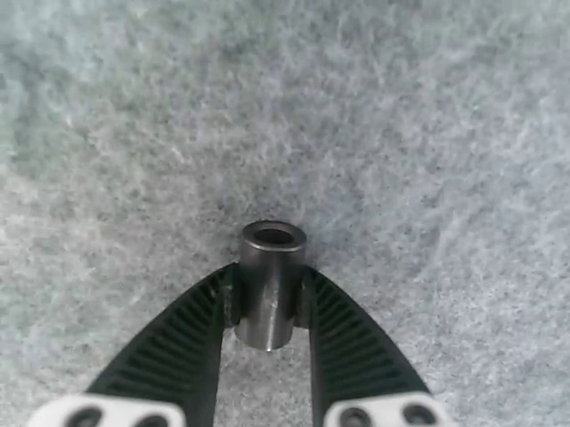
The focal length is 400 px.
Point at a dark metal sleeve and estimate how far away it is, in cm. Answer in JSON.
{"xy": [272, 253], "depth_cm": 10.9}
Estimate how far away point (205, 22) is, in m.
0.105
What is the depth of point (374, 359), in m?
0.089
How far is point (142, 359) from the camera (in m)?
0.086
